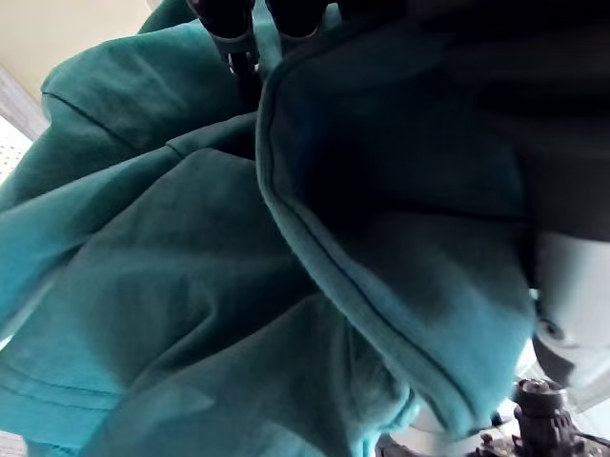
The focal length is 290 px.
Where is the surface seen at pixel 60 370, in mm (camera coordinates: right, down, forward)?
(-99, 53, 112)

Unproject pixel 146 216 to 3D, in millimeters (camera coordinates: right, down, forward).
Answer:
(-66, -8, 114)

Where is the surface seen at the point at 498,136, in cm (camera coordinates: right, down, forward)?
(5.1, -2.8, 8.0)

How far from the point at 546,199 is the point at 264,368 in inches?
3.78

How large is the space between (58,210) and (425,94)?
145 mm

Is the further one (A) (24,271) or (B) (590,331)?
(A) (24,271)

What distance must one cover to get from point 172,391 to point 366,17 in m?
0.125

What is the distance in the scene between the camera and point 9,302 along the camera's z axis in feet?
0.413

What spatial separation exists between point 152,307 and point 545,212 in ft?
0.426

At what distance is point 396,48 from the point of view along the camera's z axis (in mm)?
74

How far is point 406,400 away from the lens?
98mm

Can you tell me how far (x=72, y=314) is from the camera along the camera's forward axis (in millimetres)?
113

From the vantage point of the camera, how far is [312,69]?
0.271 ft

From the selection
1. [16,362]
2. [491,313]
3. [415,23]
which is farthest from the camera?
[16,362]

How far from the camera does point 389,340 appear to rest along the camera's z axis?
81 millimetres

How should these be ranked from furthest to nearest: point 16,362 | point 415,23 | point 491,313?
point 16,362 > point 491,313 > point 415,23

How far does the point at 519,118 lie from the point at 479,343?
2.44 inches

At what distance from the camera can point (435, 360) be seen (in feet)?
0.265

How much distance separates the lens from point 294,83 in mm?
85

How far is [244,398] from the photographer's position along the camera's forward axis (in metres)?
0.095

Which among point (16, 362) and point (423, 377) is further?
point (16, 362)

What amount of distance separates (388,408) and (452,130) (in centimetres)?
8.7

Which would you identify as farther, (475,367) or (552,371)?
(552,371)
